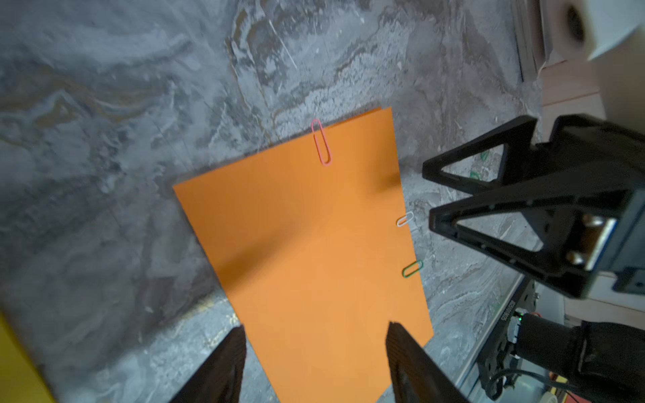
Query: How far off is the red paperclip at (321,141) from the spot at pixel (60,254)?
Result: 13.2 cm
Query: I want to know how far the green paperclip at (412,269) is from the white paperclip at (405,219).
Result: 4.7 cm
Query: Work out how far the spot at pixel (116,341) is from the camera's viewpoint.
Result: 9.8 cm
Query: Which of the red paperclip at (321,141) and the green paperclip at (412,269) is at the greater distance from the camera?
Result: The green paperclip
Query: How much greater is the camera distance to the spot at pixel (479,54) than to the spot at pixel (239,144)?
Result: 13.6 cm
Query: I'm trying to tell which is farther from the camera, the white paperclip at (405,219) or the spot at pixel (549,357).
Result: The spot at pixel (549,357)
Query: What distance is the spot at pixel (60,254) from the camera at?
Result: 8.7 cm
